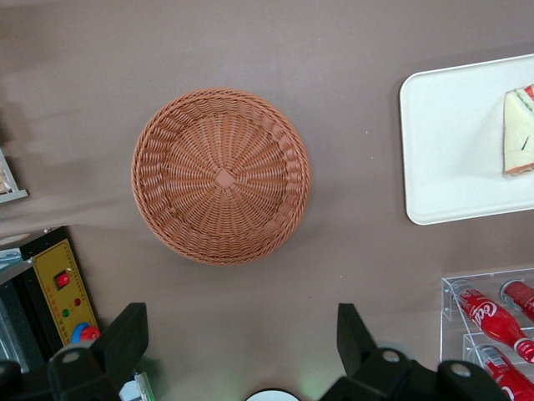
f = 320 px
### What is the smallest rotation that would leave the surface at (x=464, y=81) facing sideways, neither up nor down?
approx. 90°

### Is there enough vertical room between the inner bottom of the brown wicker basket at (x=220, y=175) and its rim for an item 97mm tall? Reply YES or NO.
NO

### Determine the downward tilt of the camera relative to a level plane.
approx. 77°

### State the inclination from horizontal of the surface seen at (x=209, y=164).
approx. 3°

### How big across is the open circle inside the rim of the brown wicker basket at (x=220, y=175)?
approx. 273mm

